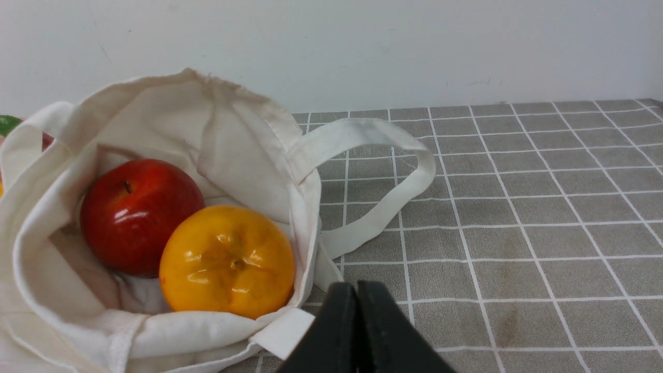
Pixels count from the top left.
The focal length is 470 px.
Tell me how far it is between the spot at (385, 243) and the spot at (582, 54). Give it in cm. 30.4 cm
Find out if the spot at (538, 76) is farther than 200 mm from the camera yes
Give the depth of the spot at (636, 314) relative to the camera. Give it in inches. 11.0 in
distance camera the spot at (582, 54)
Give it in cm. 46.5 cm
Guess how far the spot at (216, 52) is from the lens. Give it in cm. 48.9 cm
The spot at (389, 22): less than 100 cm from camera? yes
